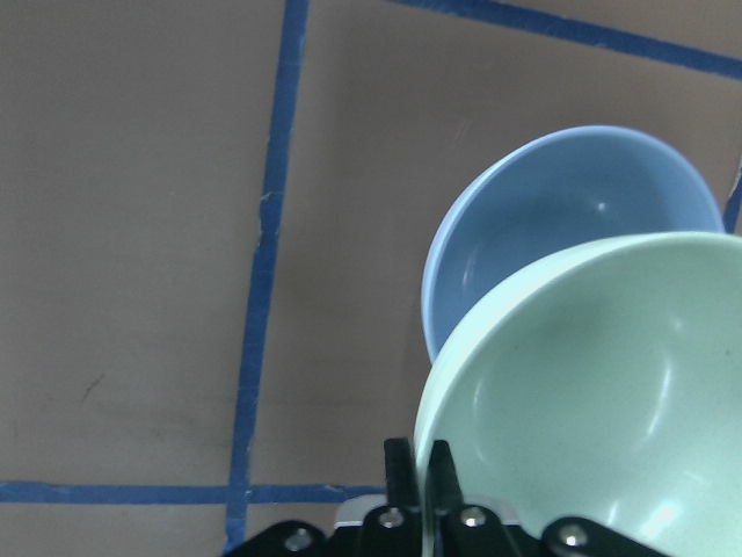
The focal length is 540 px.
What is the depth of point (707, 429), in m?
0.184
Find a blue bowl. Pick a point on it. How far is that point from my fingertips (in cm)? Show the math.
Where the fingertips would meet: at (415, 473), depth ≈ 16.0 cm
Blue bowl: at (583, 185), depth ≈ 24.3 cm
Ahead = object depth − fingertip depth = 24.3 − 16.0 = 8.3 cm
Right of the fingertips ≈ 8.2 cm
Down from the fingertips ≈ -10.1 cm
Total distance = √(ahead² + right² + down²) = √(8.3² + 8.2² + (-10.1)²) = 15.4 cm
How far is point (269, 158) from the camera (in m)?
0.238
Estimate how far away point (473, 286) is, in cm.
25.7
